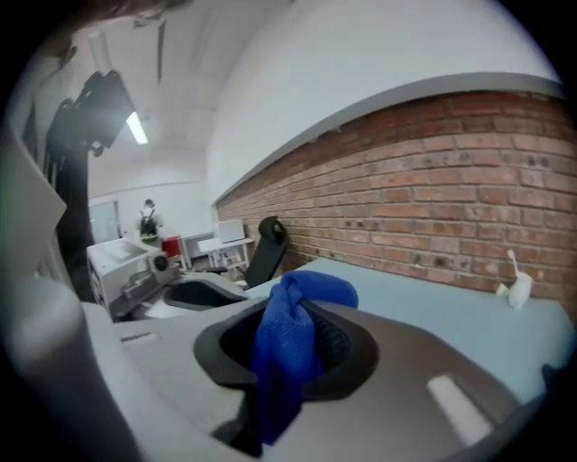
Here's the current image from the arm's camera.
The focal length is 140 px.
1. What's the camera's distance to the bunched bright blue cloth seen at 306,293, in cm? Roughly is fine. Reply in plain English.
The camera is 10 centimeters from the bunched bright blue cloth seen at 306,293.
2. Can you tell how far the spot at pixel 278,338 is from the camera, in cm? Roughly is fine. Reply in plain English.
The depth is 7 centimeters.
3. What's the length of the vector from the bunched bright blue cloth seen at 306,293 to the spot at pixel 278,338, in cm? Roughly is fine. Reply in plain English.
The distance is about 4 centimeters.
